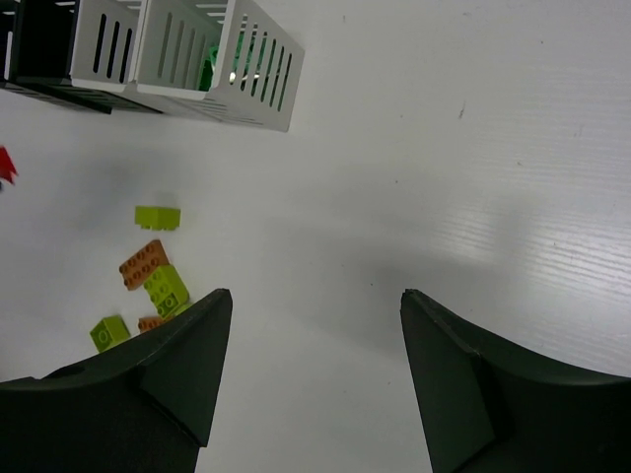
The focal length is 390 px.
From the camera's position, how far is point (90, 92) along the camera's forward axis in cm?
35.9

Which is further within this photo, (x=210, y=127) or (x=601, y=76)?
(x=210, y=127)

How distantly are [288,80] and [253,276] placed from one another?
181 millimetres

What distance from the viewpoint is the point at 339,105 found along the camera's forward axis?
1.097ft

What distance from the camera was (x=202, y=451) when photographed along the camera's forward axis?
40.1 cm

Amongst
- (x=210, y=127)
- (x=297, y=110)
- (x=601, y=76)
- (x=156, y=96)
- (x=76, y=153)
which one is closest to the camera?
(x=601, y=76)

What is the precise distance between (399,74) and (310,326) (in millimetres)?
226

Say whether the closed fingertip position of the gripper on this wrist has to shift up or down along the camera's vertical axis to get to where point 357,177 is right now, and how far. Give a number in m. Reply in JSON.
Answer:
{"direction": "up", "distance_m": 0.075}

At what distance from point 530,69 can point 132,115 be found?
15.87 inches

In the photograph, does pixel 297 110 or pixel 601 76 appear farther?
pixel 297 110

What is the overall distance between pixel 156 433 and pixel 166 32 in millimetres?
314

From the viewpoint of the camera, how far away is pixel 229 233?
385 millimetres

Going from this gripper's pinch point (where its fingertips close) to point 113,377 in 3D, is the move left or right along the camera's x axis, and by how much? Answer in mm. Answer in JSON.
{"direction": "left", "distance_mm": 34}

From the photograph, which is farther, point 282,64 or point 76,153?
point 76,153

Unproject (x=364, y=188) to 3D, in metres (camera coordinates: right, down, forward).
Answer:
(0.035, -0.044, 0.325)

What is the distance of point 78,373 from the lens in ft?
0.23

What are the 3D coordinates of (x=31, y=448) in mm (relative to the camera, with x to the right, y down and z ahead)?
(-39, 28, 51)

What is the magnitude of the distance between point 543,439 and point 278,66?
1.054 feet

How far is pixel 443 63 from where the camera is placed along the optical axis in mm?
298

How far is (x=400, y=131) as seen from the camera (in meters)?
0.31

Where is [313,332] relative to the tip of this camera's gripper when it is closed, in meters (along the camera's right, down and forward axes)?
(-0.006, 0.060, 0.197)

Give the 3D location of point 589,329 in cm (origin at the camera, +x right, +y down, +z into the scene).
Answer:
(17.9, 6.0, 25.8)

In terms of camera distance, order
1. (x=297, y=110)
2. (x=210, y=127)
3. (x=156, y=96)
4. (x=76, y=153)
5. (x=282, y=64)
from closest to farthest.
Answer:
(x=156, y=96)
(x=282, y=64)
(x=297, y=110)
(x=210, y=127)
(x=76, y=153)

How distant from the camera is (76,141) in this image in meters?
0.48

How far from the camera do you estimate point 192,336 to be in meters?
0.10

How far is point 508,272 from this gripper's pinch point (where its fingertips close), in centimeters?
18.9

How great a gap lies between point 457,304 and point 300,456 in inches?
7.95
